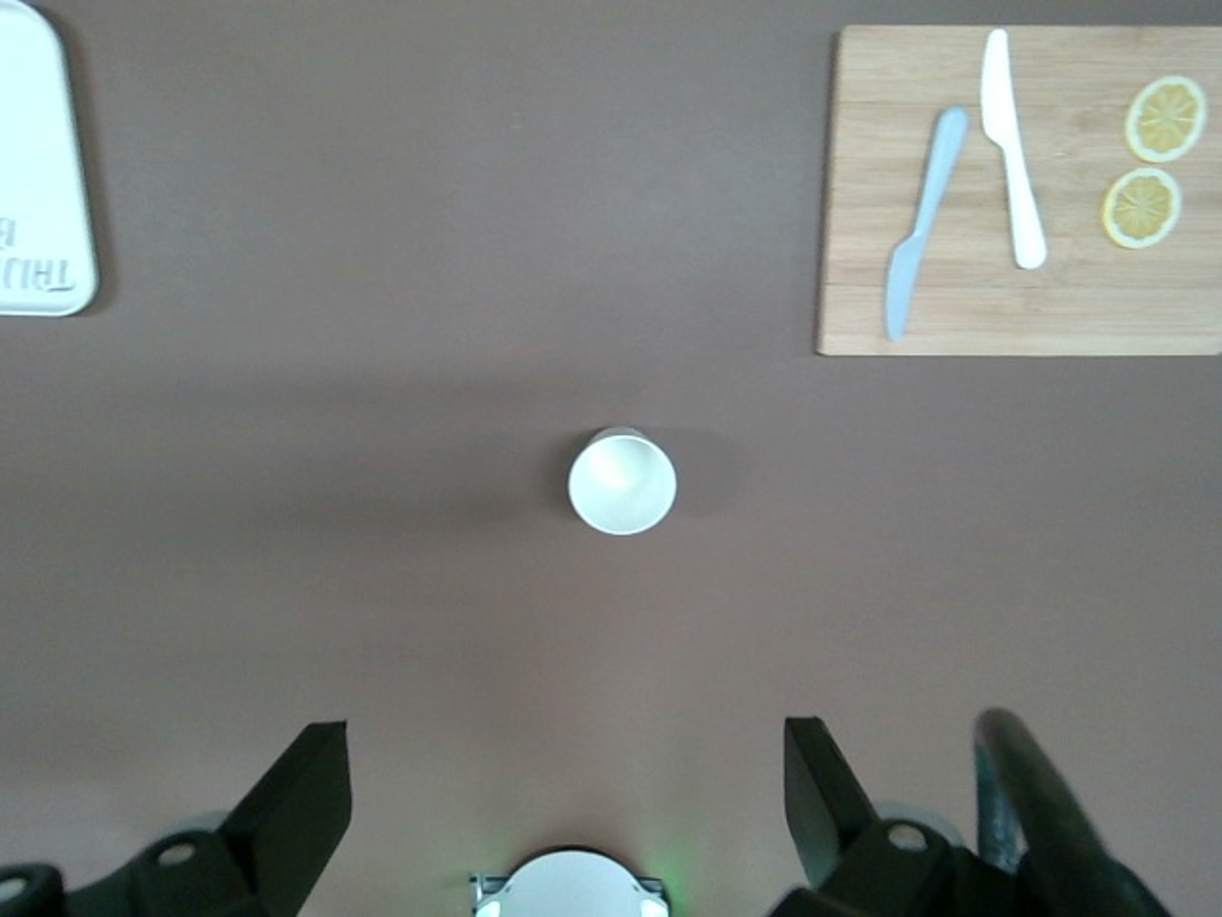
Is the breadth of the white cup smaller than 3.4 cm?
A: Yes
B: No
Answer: B
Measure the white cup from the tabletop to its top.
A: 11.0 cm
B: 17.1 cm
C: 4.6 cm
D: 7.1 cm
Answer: D
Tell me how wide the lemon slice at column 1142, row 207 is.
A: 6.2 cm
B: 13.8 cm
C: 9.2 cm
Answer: A
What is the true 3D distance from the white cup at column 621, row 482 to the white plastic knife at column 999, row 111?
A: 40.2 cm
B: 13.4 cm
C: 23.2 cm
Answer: A
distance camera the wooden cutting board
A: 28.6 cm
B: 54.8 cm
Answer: B
